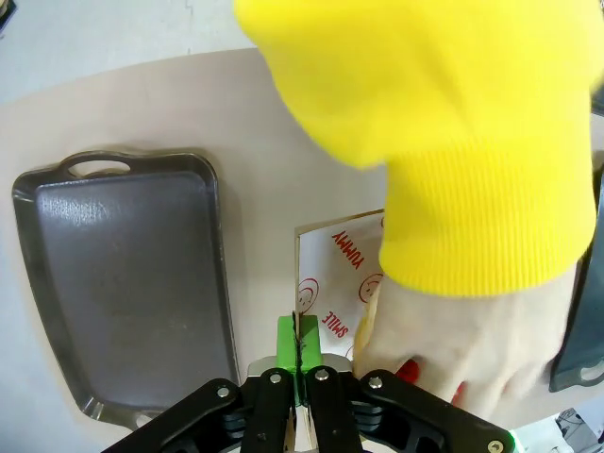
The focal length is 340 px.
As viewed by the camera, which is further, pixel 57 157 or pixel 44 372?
pixel 44 372

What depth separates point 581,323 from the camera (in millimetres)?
399

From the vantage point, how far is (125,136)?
334 mm

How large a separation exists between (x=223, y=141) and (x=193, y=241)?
0.370 feet

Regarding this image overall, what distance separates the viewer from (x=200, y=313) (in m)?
0.386

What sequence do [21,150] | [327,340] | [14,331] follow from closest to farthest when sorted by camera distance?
1. [327,340]
2. [21,150]
3. [14,331]

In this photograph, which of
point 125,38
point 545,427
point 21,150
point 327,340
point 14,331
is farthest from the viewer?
point 545,427

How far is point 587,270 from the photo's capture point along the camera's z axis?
36.1 cm

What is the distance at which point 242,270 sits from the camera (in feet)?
1.232

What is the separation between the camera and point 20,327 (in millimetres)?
404

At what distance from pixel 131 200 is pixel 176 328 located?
0.165 m

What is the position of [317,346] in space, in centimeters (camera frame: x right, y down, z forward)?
(0.6, 4.4, 12.4)

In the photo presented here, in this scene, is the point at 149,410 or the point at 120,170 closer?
the point at 120,170

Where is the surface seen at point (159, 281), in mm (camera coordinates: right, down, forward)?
(-167, 60, 376)

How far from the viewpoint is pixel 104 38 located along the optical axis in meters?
0.302

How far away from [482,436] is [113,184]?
1.294 feet

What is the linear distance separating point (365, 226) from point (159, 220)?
28.2 cm

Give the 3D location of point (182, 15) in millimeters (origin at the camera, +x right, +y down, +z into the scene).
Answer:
(-127, -231, 300)

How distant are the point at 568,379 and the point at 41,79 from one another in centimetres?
92.1

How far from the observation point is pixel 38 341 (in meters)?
0.409

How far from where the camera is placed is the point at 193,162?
0.324 meters

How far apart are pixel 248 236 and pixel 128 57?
245mm

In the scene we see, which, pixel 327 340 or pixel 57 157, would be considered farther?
pixel 57 157
